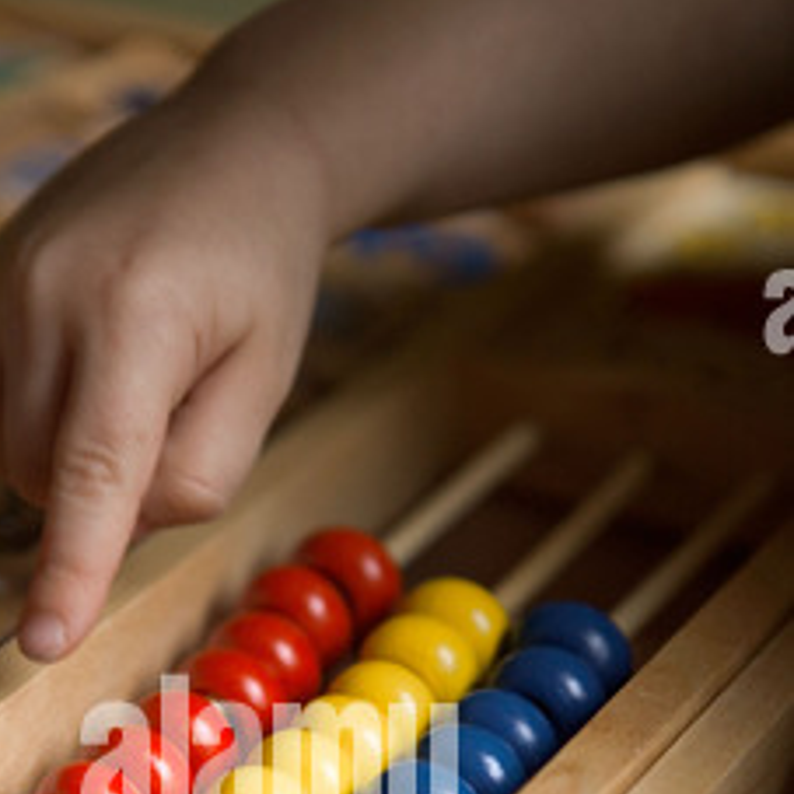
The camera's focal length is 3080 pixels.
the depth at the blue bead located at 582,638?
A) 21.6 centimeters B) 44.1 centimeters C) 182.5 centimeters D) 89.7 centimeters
B) 44.1 centimeters
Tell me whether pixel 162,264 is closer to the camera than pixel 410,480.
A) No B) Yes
B) Yes
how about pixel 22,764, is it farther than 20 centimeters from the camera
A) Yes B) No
A) Yes
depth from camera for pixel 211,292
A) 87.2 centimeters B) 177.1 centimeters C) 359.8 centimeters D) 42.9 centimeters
D) 42.9 centimeters
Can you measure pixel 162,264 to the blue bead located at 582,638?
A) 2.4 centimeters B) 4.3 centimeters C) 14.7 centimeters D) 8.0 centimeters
D) 8.0 centimeters
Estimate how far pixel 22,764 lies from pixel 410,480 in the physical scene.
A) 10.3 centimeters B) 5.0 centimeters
A) 10.3 centimeters
